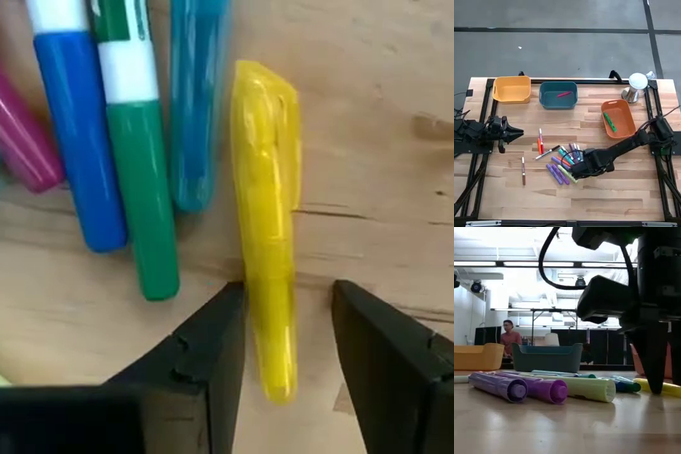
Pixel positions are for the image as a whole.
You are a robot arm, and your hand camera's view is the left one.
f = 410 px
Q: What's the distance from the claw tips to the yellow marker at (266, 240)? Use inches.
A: About 1 inch.
